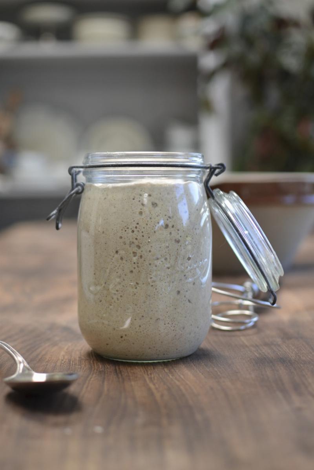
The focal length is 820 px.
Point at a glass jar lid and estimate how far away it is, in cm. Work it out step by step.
Pixel: (247, 240)
Opposite edges: (216, 189), (275, 300)
Size in the image = sqrt((275 - 216)^2 + (300 - 189)^2) = 126 px
True size: about 10.1 cm
Depth = focal length * true size / size in the image = 820 * 10.1 / 126 = 65.7 cm
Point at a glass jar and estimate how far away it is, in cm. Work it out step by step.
Pixel: (157, 252)
Opposite edges: (155, 359), (157, 154)
Size in the image = sqrt((157 - 155)^2 + (359 - 154)^2) = 205 px
True size: about 15.7 cm
Depth = focal length * true size / size in the image = 820 * 15.7 / 205 = 62.8 cm
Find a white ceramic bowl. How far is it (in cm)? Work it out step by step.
Pixel: (101, 28)
Opposite edges: (73, 28), (130, 28)
Size in the image = 130 - 73 = 57 px
True size: about 17.5 cm
Depth = focal length * true size / size in the image = 820 * 17.5 / 57 = 251.8 cm
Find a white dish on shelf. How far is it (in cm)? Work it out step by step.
Pixel: (117, 136)
Opposite edges: (84, 137), (150, 136)
Size in the image = sqrt((150 - 84)^2 + (137 - 136)^2) = 66 px
True size: about 22.1 cm
Depth = focal length * true size / size in the image = 820 * 22.1 / 66 = 274.6 cm
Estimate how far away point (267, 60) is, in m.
2.093
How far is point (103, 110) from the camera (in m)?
2.849
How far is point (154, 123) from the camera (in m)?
2.849
